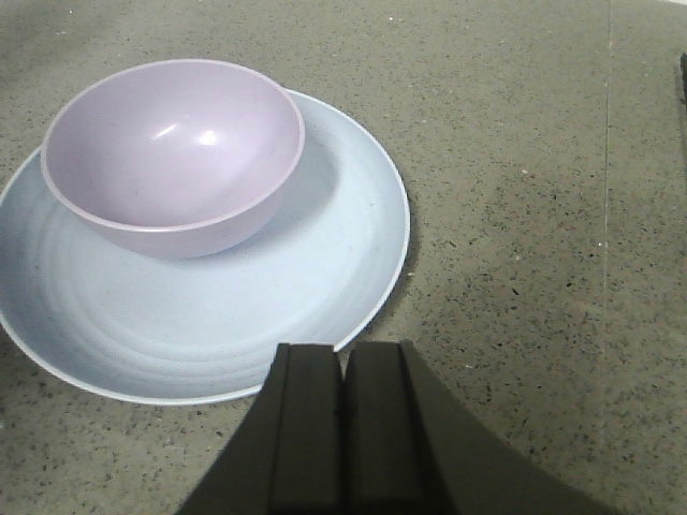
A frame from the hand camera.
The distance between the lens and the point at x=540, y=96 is 42.0 cm.
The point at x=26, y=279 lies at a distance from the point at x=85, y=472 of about 10.2 cm.
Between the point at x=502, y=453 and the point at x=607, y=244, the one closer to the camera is the point at x=502, y=453.
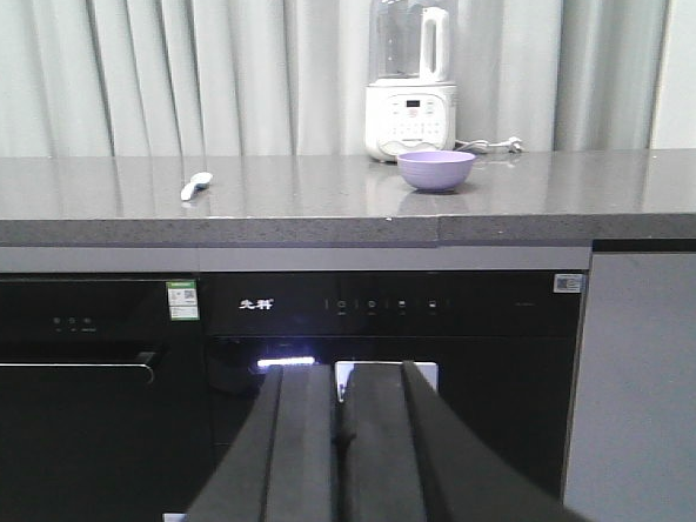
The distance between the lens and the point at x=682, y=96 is 137.5 cm.
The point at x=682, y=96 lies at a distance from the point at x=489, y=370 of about 89.8 cm.
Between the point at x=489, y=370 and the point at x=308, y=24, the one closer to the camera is the point at x=489, y=370.
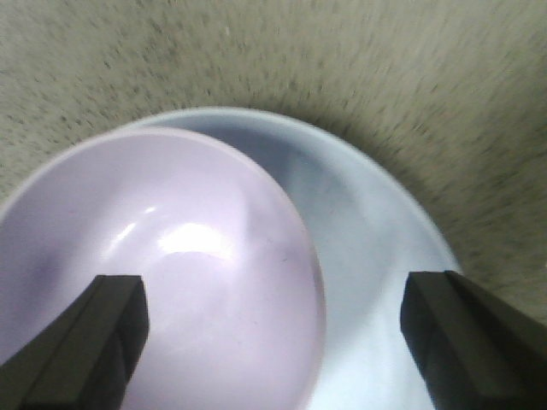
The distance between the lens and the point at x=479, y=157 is 20.0 cm.
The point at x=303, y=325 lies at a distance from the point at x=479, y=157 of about 11.6 cm.
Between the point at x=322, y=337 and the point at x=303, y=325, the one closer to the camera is the point at x=322, y=337.
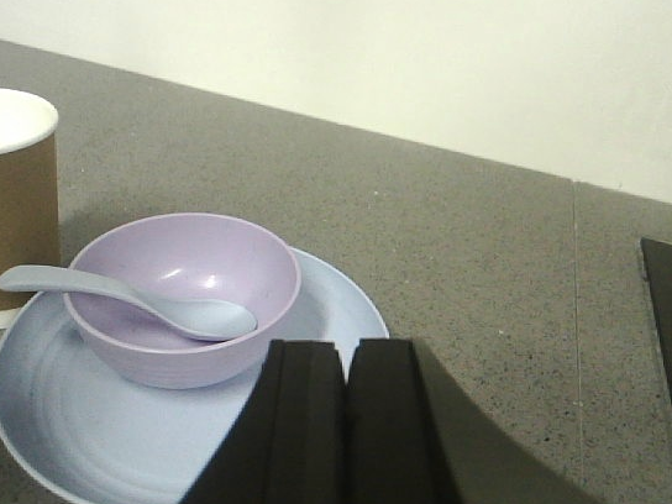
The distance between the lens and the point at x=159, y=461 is 32.5 cm.
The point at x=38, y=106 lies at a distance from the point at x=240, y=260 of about 15.6 cm.
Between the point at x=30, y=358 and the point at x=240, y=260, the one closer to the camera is the point at x=30, y=358.
